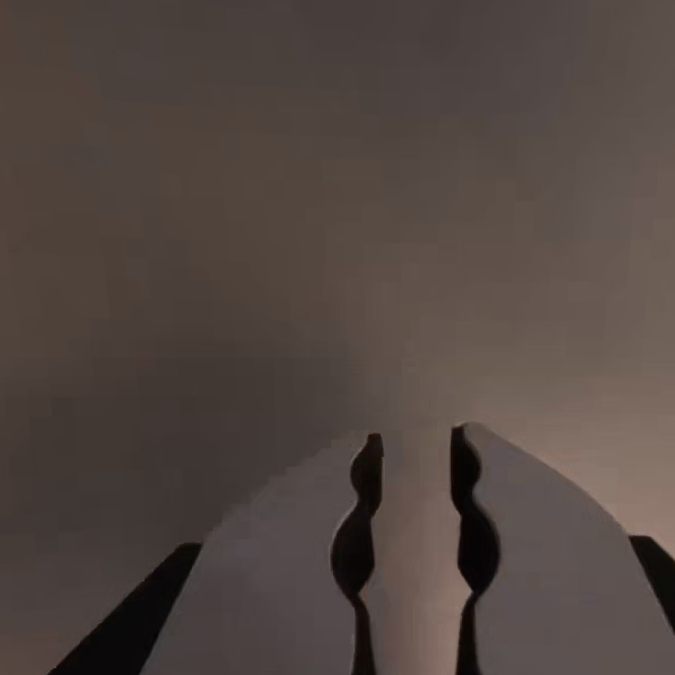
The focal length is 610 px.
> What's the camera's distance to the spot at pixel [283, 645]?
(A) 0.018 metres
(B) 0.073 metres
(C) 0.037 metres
B
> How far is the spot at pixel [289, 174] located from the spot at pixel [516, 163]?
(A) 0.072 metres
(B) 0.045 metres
A
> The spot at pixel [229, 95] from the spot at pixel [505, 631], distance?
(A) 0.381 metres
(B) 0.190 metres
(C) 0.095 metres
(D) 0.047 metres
B
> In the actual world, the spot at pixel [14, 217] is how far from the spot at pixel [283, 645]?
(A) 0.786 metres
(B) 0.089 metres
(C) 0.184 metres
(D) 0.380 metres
C
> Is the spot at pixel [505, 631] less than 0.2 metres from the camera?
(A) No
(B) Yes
B
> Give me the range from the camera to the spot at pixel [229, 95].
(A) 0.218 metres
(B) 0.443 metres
A
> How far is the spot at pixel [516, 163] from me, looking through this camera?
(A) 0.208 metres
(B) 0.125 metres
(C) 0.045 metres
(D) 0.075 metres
A
